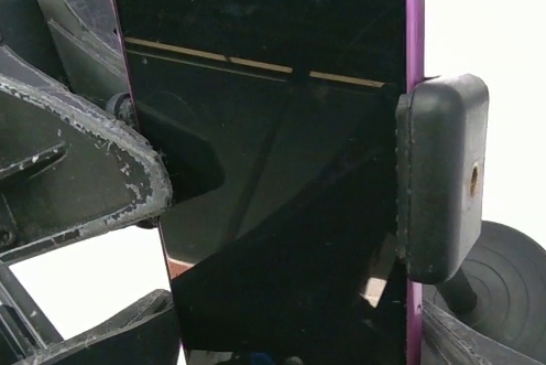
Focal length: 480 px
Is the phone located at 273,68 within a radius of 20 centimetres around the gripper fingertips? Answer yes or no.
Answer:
yes
